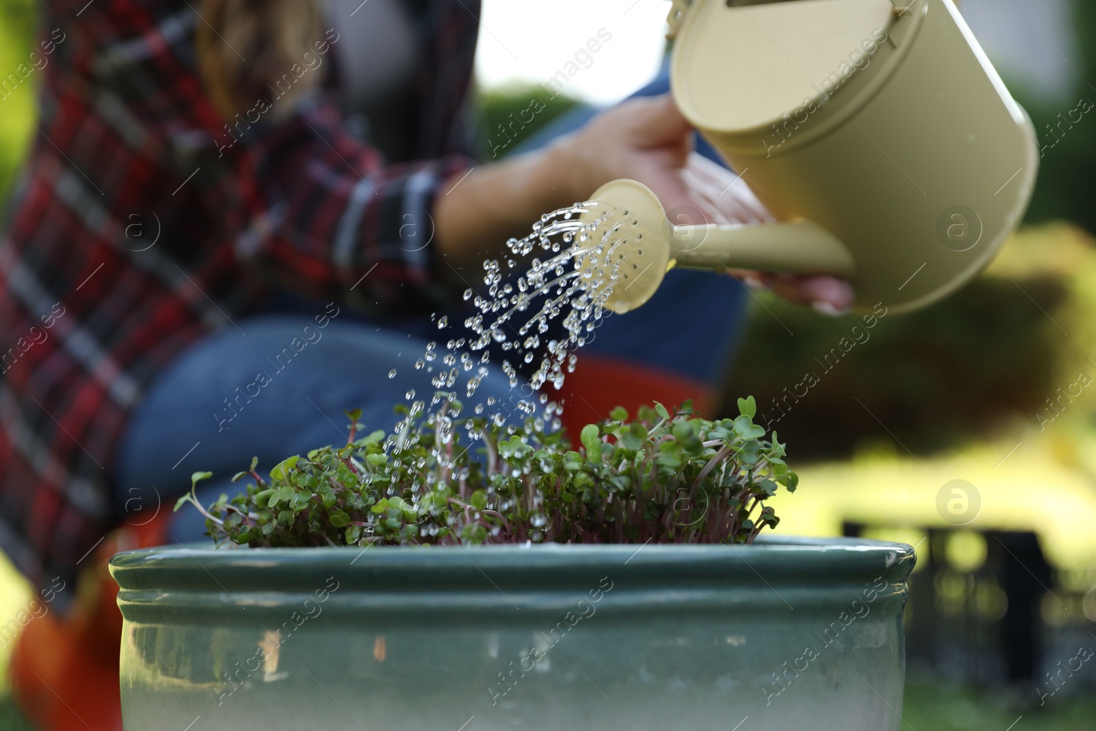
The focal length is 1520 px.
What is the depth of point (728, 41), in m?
0.896
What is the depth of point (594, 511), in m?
0.767
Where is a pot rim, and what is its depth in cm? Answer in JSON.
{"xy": [520, 562], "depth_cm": 64.1}
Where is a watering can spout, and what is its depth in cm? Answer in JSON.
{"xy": [696, 246], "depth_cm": 84.0}
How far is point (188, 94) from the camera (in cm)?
124.7
